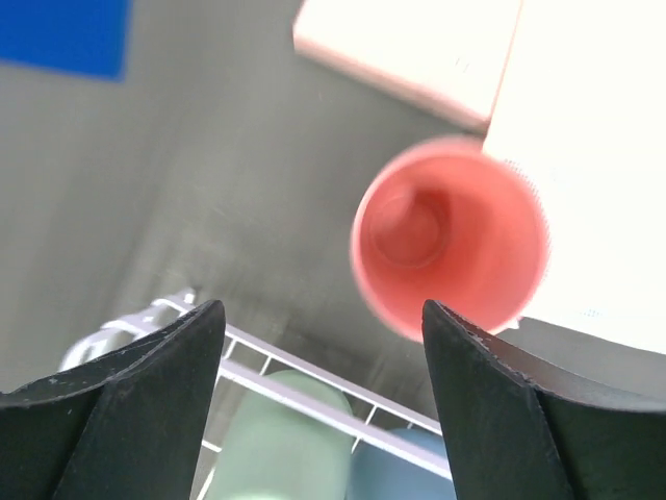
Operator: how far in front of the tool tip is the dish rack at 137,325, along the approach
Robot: about 2.7 centimetres
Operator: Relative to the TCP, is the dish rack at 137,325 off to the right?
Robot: no
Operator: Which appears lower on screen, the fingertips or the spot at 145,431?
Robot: the spot at 145,431
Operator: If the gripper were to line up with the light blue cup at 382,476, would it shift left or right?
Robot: right
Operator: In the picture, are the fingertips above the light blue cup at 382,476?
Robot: yes
